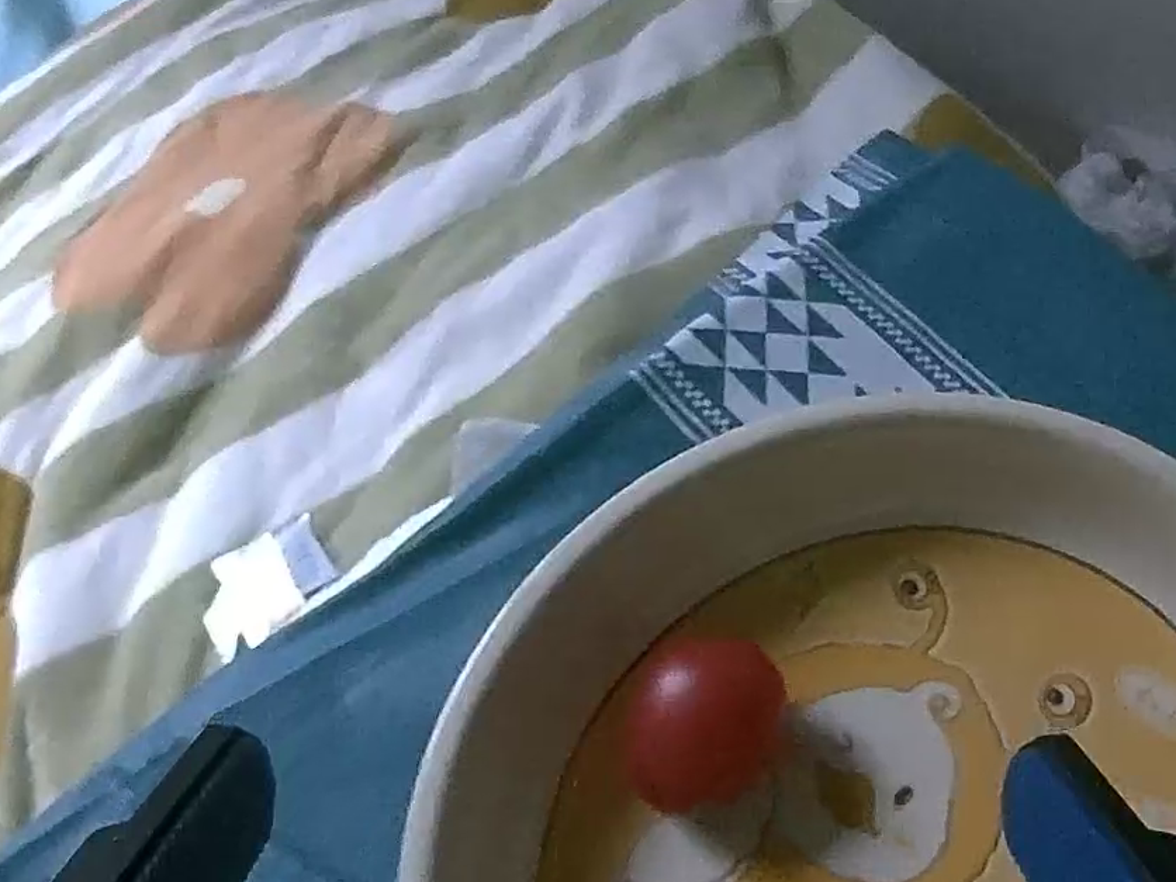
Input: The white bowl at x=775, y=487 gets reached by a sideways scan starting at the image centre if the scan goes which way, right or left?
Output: right
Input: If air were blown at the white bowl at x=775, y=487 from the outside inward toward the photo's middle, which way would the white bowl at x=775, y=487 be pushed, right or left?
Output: left
